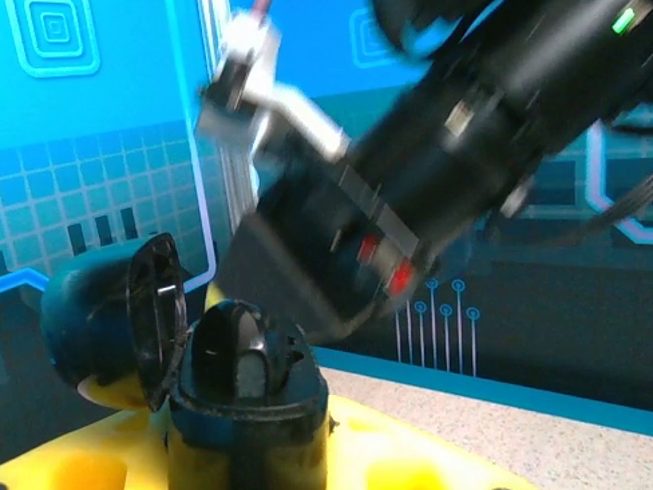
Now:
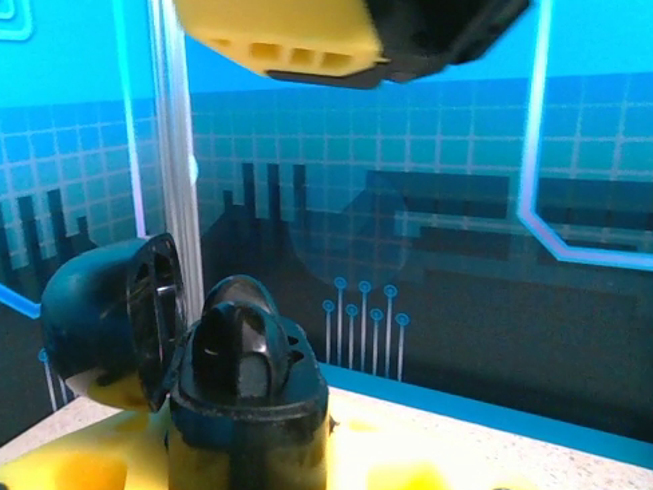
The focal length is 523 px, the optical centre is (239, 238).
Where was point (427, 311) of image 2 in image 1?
[498, 303]
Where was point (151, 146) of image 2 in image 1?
[213, 160]
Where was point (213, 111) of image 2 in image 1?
hidden
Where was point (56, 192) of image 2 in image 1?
[129, 209]
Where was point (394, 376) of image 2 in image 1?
[468, 372]
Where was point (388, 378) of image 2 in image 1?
[463, 373]
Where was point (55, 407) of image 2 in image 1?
hidden
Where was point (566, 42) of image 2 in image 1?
hidden
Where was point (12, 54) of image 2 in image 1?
[83, 87]
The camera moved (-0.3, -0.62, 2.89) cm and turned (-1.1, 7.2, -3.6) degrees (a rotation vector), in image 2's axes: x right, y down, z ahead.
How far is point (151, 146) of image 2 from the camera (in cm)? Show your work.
Match in image 1: (213, 160)
Lens distortion: small
Without the rotation = (213, 160) rotated by (1.1, -7.2, 3.6) degrees = (152, 145)
Shift in x = 152 - 151 = 1 px, too small to triangulate
Depth by eye ≈ 81.5 cm
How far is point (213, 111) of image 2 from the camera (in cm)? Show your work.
Match in image 1: hidden, so can't triangulate
Depth by eye ≈ 79.6 cm
